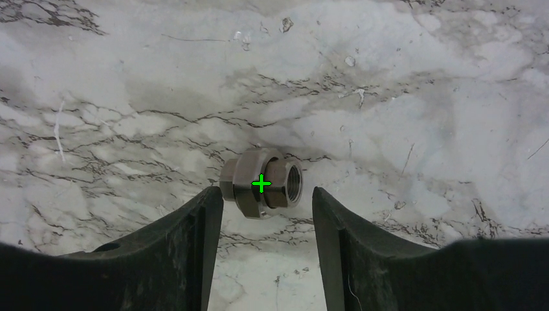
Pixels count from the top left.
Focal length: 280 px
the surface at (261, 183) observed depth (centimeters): 15
